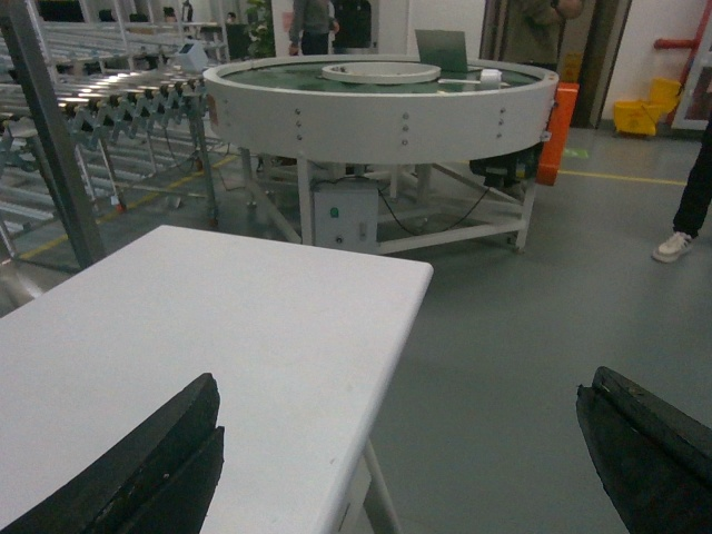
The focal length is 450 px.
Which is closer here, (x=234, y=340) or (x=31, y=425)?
(x=31, y=425)

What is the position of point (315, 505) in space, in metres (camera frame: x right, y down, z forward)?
(-0.043, 0.172, 0.346)

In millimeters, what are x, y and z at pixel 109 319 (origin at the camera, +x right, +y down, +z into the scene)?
(-329, 47, 563)

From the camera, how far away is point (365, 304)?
586 mm

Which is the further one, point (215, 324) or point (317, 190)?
point (317, 190)

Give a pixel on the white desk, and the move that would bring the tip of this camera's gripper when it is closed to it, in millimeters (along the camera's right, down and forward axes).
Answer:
(257, 323), offset (-147, 28, 453)

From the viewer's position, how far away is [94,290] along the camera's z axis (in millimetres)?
623

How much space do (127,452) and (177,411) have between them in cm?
1.1

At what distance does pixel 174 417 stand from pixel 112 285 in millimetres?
644

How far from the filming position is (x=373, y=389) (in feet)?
1.492

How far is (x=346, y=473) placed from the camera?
1.235ft

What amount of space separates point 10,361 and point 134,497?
22.04 inches

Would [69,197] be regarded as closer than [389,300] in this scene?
No

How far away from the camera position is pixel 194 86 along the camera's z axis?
7.473 feet

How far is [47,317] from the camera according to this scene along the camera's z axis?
56.9 centimetres

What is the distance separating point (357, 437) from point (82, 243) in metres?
0.958

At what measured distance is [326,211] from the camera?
1771 millimetres

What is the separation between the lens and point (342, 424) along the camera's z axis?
0.414 m
